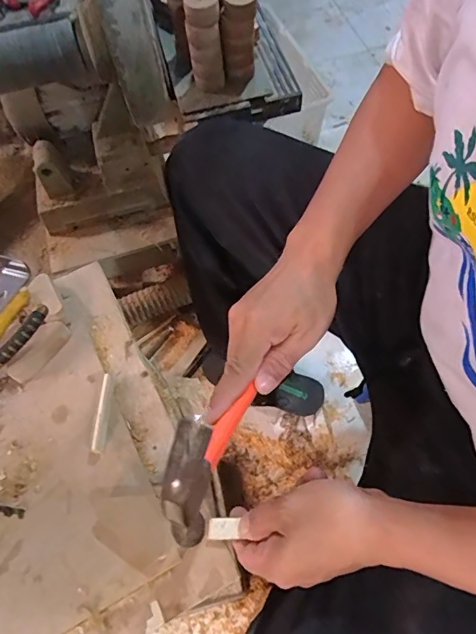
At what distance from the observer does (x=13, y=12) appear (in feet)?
2.109

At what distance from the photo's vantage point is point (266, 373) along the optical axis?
1.162 ft

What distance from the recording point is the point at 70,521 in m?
0.396

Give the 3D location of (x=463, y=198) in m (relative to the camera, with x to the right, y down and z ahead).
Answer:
(0.140, -0.074, 0.272)

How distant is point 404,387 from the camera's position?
42.6 cm

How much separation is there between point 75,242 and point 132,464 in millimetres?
566

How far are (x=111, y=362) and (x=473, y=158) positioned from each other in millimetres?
374

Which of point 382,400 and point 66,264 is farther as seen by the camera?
point 66,264

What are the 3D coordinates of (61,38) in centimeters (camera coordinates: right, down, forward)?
(-24.4, -38.7, 63.1)

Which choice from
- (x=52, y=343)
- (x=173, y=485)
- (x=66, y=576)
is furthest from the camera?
(x=52, y=343)

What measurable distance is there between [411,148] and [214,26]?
0.285 meters

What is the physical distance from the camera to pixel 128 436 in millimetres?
431

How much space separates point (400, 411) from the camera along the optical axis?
425mm

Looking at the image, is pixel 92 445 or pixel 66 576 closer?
pixel 66 576

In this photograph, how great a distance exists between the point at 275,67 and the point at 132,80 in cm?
18.9

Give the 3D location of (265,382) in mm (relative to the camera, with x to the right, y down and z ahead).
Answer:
(22, 52, 355)

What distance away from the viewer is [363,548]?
0.304 m

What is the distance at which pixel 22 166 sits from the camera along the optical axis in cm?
129.8

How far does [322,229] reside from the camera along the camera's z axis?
1.259ft

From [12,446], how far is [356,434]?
643 millimetres

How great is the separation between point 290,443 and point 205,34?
69.4cm

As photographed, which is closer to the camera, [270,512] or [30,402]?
[270,512]

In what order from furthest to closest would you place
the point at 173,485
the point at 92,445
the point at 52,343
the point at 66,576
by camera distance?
1. the point at 52,343
2. the point at 92,445
3. the point at 66,576
4. the point at 173,485
